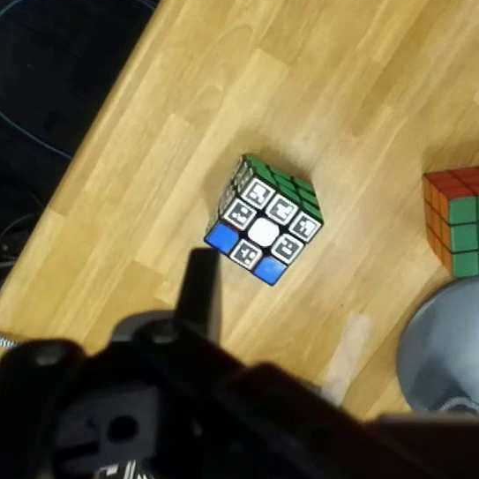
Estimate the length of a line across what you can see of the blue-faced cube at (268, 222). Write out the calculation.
True size: about 5.9 cm
Edges: (222, 198), (308, 243)
Apparent size = sqrt((308 - 222)^2 + (243 - 198)^2) = 97 px
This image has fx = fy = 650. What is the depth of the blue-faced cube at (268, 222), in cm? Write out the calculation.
Distance from the camera = focal length * true size / apparent size = 650 * 5.9 / 97 = 39.5 cm
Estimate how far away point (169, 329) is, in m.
0.12
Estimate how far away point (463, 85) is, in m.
0.43
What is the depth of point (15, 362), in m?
0.10
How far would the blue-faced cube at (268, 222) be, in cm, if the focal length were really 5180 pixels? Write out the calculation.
Distance from the camera = focal length * true size / apparent size = 5180 * 5.9 / 97 = 315.1 cm
